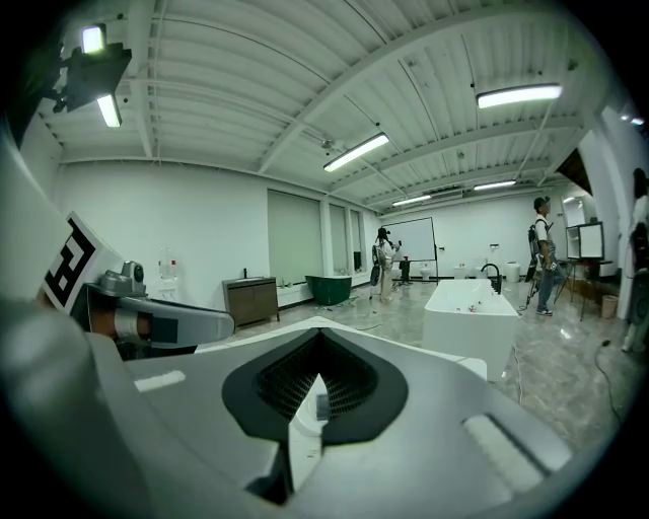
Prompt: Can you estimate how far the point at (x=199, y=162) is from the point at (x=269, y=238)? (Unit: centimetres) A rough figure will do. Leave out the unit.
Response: 186

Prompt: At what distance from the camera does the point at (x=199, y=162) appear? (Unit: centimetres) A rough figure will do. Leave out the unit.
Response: 184

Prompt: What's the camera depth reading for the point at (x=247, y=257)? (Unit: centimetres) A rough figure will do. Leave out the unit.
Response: 258

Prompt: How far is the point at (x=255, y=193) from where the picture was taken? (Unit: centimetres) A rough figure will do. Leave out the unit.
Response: 271

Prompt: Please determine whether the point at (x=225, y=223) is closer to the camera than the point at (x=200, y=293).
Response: no

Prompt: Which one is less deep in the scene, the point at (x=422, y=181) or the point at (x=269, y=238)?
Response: point at (x=269, y=238)

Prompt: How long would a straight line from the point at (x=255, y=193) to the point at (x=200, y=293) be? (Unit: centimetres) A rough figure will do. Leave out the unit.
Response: 204

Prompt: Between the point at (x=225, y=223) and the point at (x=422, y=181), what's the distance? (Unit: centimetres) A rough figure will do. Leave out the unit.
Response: 473

